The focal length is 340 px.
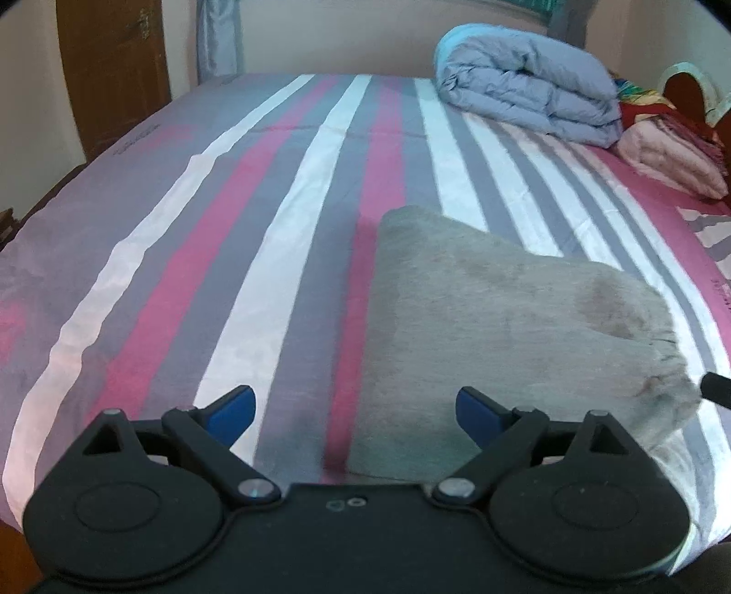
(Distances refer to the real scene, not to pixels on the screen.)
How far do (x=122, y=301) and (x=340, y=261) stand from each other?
23.4cm

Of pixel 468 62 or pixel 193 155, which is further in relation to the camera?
pixel 468 62

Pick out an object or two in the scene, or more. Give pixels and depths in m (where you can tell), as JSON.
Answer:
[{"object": "striped bed sheet", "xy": [228, 255], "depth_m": 0.333}, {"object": "wooden door", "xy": [109, 68]}, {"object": "grey-beige pants", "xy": [494, 329], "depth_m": 0.240}]

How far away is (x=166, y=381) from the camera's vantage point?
0.761 feet

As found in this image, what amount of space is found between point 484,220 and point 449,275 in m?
0.181

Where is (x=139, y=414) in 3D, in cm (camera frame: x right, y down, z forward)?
(-17.0, 8.0, 21.0)

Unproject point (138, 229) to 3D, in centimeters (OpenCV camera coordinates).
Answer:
(-29.7, -10.7, 37.0)

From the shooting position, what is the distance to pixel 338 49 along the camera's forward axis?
1.304 m

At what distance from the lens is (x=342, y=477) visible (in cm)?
19.2

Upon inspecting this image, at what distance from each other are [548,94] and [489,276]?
78.9 centimetres

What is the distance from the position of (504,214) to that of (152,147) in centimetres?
70.6

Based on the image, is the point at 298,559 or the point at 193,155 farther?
the point at 193,155

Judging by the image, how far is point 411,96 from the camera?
810mm

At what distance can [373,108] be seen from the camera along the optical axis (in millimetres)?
706

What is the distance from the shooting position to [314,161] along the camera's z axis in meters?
0.486

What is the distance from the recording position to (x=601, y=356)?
0.221 m

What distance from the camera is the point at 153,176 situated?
47.7 centimetres

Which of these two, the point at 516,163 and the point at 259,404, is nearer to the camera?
the point at 259,404
